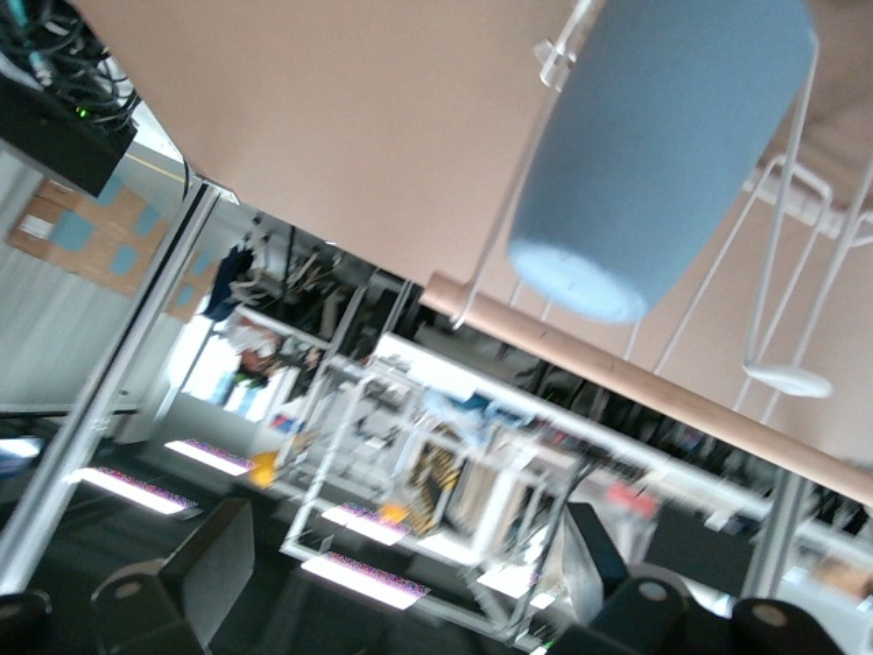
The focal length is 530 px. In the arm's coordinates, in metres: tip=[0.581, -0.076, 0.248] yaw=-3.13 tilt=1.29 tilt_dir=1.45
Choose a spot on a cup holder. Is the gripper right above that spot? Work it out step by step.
Cup holder: pixel (789, 382)
Spot straight below the gripper: (520, 264)
Gap right in the image ≈ 0.103 m
Gap up in the image ≈ -0.012 m
Image right, in the arm's axes = (cos(yaw), sin(yaw)) = (cos(-3.13), sin(-3.13)) = (-1.000, -0.012)
Image up, in the arm's axes = (-sin(yaw), cos(yaw)) = (0.012, -1.000)
Move = gap right × image right + gap up × image up = 0.103 × (-1.000, -0.012) + (-0.012) × (0.012, -1.000) = (-0.103, 0.011) m
New position = tip + move = (0.581, -0.076) + (-0.103, 0.011) = (0.478, -0.065) m
Distance to move = √((-0.103)² + 0.011²) = 0.104 m
Lined up (within 0.02 m)? 0.104 ≥ 0.02, so no
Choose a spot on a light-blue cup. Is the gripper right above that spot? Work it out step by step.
Light-blue cup: pixel (655, 152)
Spot straight below the gripper: (520, 264)
Gap right in the image ≈ 0.023 m
Gap up in the image ≈ 0.033 m
Image right, in the arm's axes = (cos(yaw), sin(yaw)) = (cos(-3.13), sin(-3.13)) = (-1.000, -0.012)
Image up, in the arm's axes = (-sin(yaw), cos(yaw)) = (0.012, -1.000)
Move = gap right × image right + gap up × image up = 0.023 × (-1.000, -0.012) + 0.033 × (0.012, -1.000) = (-0.023, -0.033) m
New position = tip + move = (0.581, -0.076) + (-0.023, -0.033) = (0.558, -0.109) m
Distance to move = √((-0.023)² + (-0.033)²) = 0.040 m
Lined up (within 0.02 m)? 0.040 ≥ 0.02, so no
